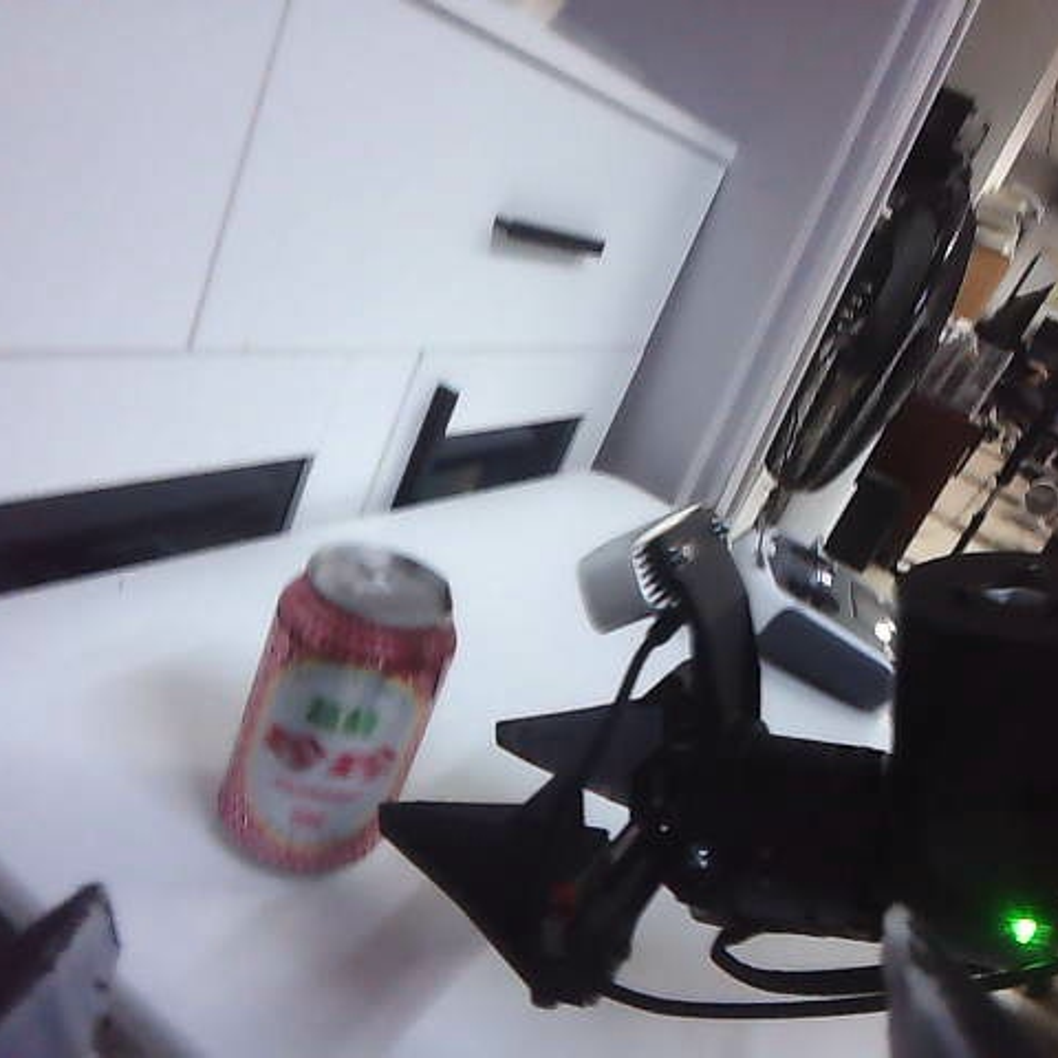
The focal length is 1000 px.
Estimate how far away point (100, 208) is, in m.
0.396
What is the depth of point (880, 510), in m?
3.097
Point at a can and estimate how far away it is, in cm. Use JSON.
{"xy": [338, 708], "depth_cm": 33.5}
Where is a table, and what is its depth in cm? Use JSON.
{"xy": [67, 726], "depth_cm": 39.3}
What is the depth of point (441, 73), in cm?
52.0
